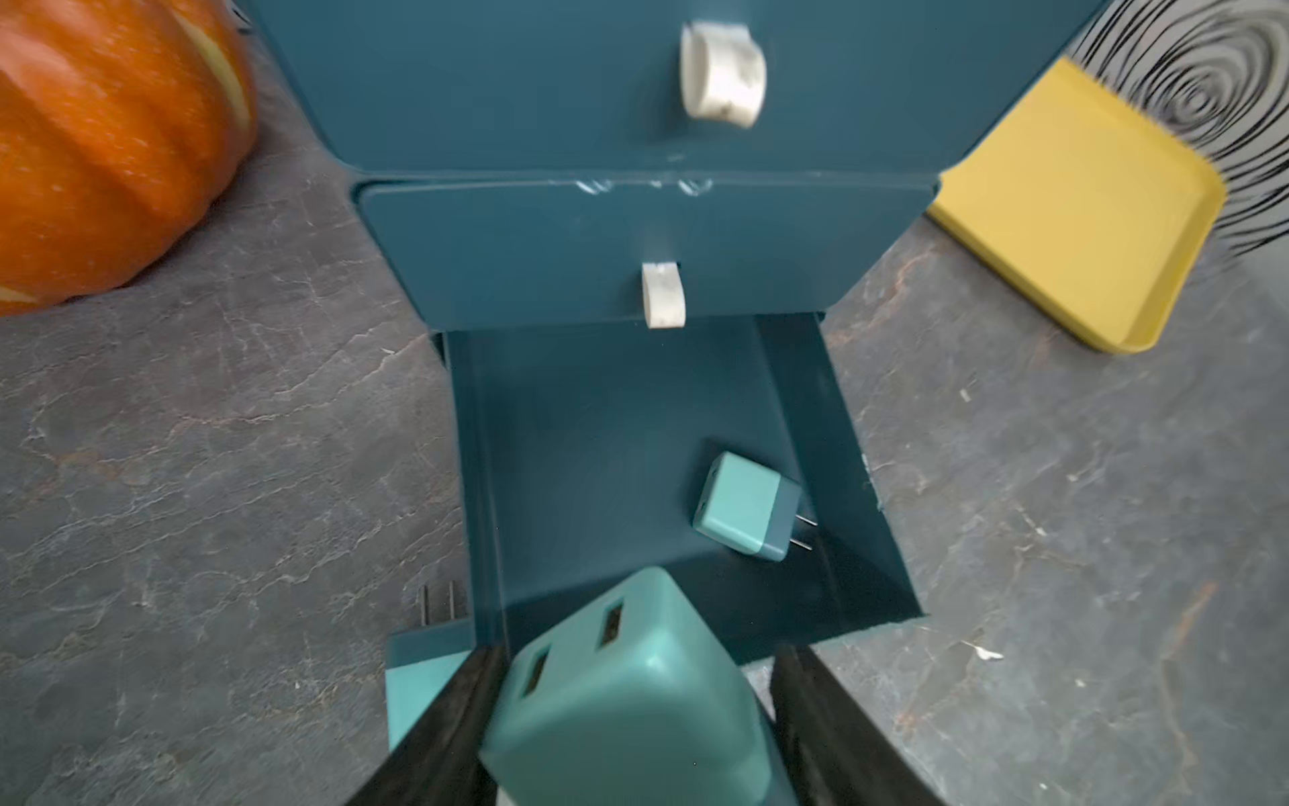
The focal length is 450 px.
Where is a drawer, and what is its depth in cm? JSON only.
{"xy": [517, 253], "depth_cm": 15.0}
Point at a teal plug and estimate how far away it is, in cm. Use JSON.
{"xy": [749, 499], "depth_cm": 23.2}
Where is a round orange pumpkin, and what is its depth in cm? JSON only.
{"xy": [127, 93], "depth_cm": 18.8}
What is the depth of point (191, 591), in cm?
21.1
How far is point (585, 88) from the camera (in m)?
0.106
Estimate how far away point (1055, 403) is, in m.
0.316
